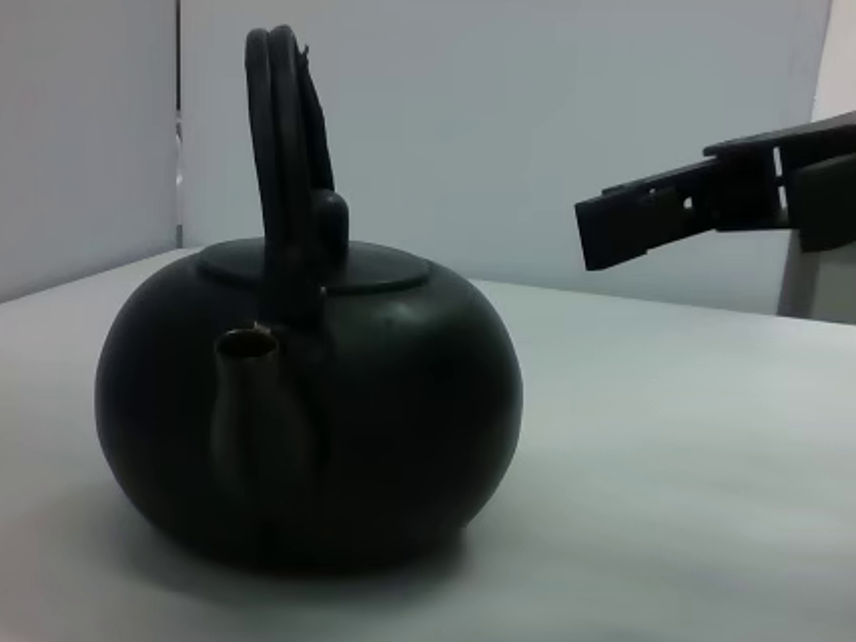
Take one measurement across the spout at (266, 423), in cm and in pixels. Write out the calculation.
True size ~ 2.5 cm
Endpoints: (213, 423), (311, 423)
Apparent size = 311 - 213 = 98 px
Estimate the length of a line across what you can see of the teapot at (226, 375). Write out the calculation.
True size ~ 10.9 cm
Endpoints: (109, 461), (398, 251)
Apparent size = sqrt((398 - 109)**2 + (461 - 251)**2) = 357 px
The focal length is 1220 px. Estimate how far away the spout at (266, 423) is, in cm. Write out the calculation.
Depth = focal length * true size / apparent size = 1220 * 2.5 / 98 = 31.1 cm
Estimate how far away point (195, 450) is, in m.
0.334
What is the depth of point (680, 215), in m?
0.312
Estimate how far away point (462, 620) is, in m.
0.346
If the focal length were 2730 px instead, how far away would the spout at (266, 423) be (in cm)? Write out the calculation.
Depth = focal length * true size / apparent size = 2730 * 2.5 / 98 = 69.6 cm
